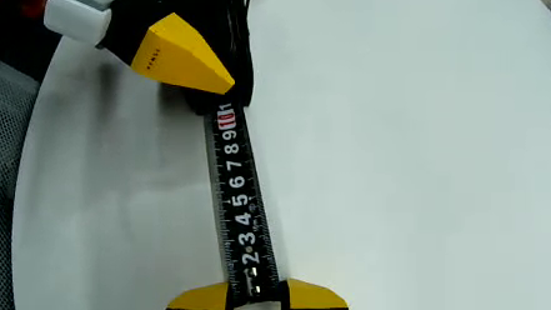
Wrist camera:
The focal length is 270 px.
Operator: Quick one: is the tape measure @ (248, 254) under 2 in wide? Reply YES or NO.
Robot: YES
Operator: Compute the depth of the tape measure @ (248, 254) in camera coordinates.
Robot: 0.111 m
